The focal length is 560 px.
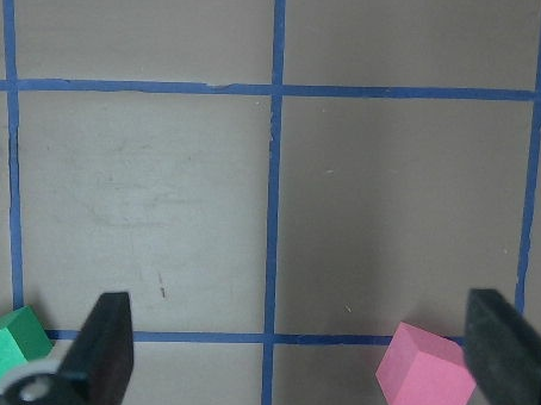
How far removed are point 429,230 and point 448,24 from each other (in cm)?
18.9

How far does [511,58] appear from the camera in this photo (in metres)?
0.499

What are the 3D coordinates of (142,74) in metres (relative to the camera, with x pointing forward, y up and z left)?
(0.491, 0.115, 0.115)

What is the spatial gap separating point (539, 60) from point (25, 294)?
20.52 inches

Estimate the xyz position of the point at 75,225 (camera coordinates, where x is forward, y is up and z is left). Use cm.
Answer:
(51.6, -2.2, 18.1)

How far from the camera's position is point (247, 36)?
0.487m

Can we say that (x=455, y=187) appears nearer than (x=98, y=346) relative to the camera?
No

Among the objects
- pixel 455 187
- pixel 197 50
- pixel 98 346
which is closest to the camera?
pixel 98 346

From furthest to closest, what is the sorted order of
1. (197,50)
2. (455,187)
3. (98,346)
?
1. (455,187)
2. (197,50)
3. (98,346)

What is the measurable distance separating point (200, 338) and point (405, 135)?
272 mm

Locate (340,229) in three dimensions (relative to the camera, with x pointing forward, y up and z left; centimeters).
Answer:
(52.5, -2.5, -6.5)

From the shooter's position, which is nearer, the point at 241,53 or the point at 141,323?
the point at 241,53

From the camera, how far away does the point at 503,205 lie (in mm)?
525

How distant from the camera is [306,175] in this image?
0.514 meters

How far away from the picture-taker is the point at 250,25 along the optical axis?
48.5cm

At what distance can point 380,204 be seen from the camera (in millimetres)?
521

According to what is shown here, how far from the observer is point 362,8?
486 mm

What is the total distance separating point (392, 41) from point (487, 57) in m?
0.088

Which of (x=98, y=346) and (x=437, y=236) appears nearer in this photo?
(x=98, y=346)

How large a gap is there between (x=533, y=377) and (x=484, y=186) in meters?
0.438

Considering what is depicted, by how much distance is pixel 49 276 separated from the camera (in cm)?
52.5

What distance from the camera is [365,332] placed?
54.6cm

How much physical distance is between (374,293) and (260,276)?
0.361 feet
